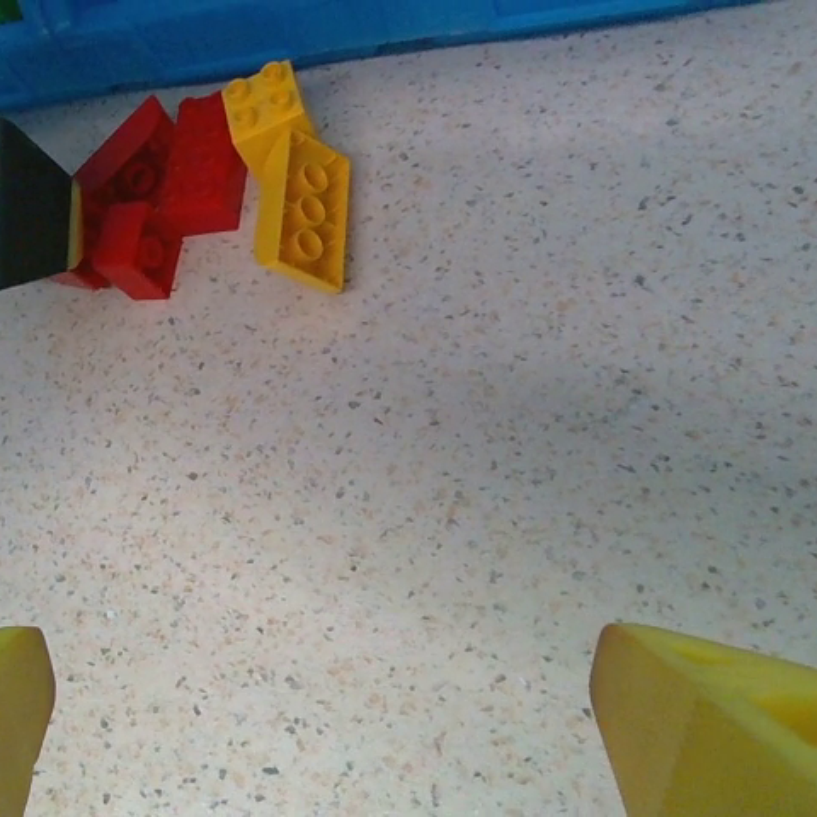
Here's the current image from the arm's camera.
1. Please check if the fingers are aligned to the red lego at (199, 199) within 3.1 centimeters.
no
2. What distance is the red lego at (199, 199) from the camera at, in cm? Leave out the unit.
29.0
